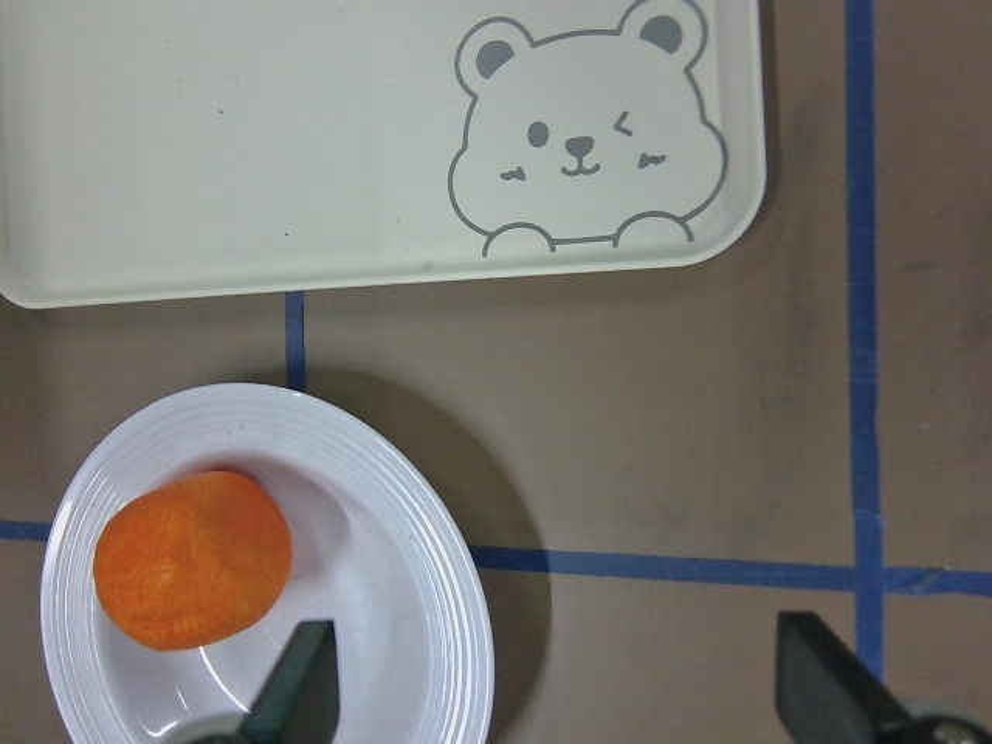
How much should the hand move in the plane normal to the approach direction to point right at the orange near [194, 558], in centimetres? 12.9 centimetres to the left / 2.3 centimetres down
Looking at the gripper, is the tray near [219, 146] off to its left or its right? left
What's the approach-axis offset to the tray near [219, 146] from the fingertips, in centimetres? 18.9 centimetres
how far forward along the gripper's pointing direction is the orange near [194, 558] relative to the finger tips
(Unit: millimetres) 112 millimetres
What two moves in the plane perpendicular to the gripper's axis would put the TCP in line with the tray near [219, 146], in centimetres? 14.4 centimetres to the left / 14.7 centimetres up
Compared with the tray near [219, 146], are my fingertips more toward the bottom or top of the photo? bottom
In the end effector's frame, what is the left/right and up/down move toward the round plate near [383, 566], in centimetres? 6.3 centimetres to the left / 4.0 centimetres down
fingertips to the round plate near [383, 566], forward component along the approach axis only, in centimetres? 15.0 centimetres
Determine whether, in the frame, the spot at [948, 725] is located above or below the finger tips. below
